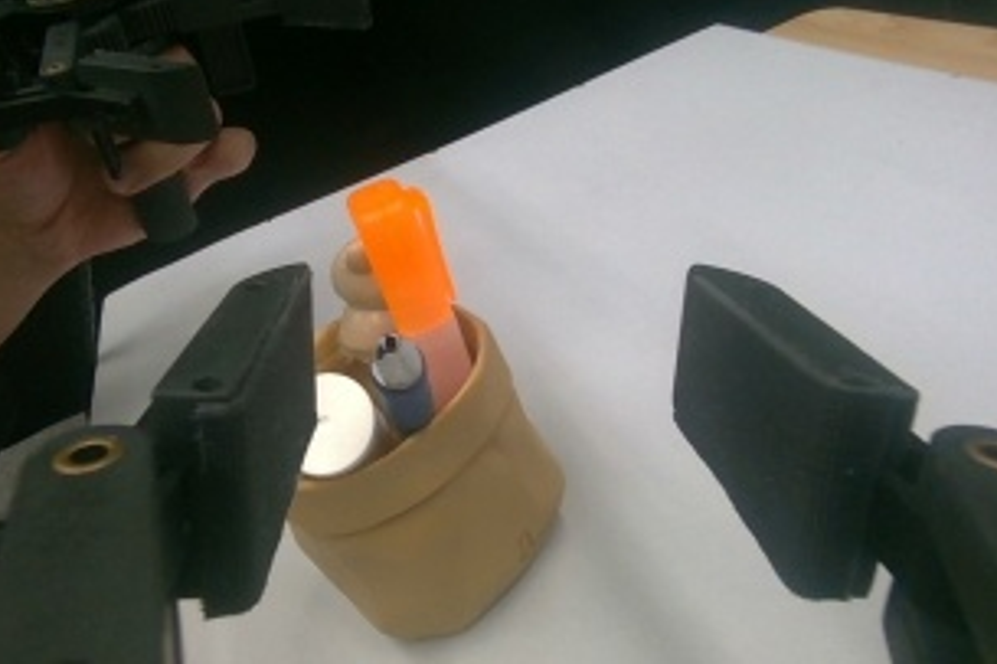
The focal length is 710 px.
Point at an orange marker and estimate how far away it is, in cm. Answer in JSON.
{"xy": [390, 207], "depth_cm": 17.7}
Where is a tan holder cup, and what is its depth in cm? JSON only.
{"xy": [420, 528], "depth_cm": 18.4}
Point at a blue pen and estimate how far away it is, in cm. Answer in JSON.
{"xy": [400, 364], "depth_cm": 13.6}
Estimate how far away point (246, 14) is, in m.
0.277
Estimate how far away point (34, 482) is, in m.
0.061
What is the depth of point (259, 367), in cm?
7.7
